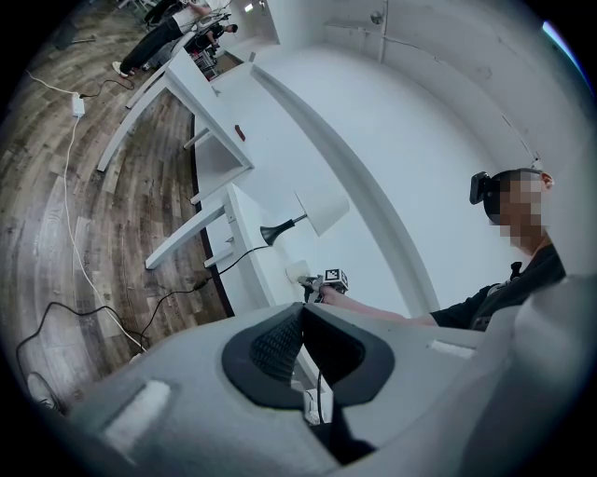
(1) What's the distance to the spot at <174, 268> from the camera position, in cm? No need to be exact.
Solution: 75 cm
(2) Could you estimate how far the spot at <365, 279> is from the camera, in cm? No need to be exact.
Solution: 87 cm
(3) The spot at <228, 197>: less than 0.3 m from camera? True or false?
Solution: false
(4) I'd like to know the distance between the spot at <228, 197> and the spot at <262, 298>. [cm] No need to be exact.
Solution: 38 cm
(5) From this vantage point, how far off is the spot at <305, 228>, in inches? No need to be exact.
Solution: 40 in
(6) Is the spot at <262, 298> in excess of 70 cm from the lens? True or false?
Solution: false
